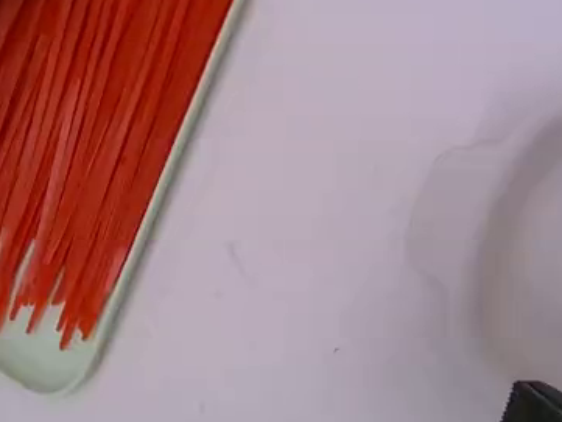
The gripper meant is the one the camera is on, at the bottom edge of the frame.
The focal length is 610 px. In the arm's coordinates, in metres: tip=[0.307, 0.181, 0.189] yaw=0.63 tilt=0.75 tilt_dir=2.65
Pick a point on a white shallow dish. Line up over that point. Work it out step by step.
White shallow dish: at (33, 360)
Spot straight below the gripper: (387, 355)
Error right in the picture ≈ -0.208 m
Error up in the picture ≈ -0.005 m
Picture right, in the arm's axes = (cos(yaw), sin(yaw)) = (cos(0.63), sin(0.63)) = (0.808, 0.589)
Picture up, in the arm's axes = (-sin(yaw), cos(yaw)) = (-0.589, 0.808)
Move = error right · picture right + error up · picture up = -0.208 · (0.808, 0.589) + (-0.005) · (-0.589, 0.808) = (-0.165, -0.127) m
Target = tip + move = (0.307, 0.181) + (-0.165, -0.127) = (0.142, 0.054) m
Length of the move = √((-0.165)² + (-0.127)²) = 0.208 m
Lined up before moving (within 0.02 m)? 0.208 ≥ 0.02, so no
